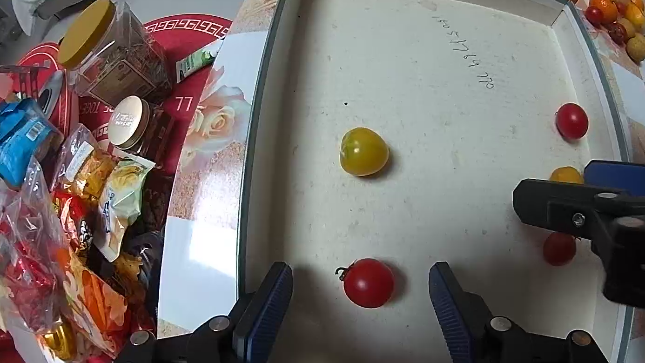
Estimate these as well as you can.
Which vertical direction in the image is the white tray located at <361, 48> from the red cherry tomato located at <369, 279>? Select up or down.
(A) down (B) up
(B)
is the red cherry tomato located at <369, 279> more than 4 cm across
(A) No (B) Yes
(A)
